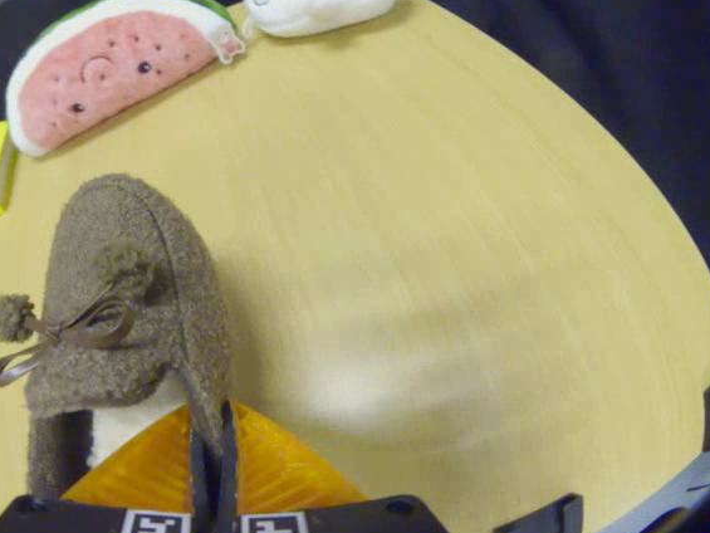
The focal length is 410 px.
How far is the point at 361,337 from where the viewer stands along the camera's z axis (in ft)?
0.810

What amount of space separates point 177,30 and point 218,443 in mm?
424

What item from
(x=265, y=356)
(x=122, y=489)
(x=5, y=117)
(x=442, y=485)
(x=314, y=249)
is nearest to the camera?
(x=122, y=489)

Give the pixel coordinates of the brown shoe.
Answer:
[125,308]

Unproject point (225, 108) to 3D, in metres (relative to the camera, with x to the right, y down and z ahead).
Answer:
(-0.120, -0.177, 0.353)

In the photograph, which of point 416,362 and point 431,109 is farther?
point 431,109

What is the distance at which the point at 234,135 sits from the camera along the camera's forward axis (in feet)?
1.099

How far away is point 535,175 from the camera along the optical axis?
28.4 cm

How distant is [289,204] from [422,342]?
14.9 cm

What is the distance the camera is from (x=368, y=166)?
11.95 inches

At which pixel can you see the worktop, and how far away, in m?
(483,270), 0.258 m

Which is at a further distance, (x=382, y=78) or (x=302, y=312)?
(x=382, y=78)

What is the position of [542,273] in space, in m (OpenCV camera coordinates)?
(0.129, 0.009, 0.252)

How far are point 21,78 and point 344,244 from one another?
1.316 ft

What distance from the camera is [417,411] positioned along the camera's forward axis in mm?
224

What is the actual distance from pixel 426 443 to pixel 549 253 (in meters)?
0.157

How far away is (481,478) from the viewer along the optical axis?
0.659ft

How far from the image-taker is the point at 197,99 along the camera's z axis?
36.5 centimetres

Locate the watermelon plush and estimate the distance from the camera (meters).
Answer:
(118, 67), 0.315 meters

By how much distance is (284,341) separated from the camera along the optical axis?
249mm
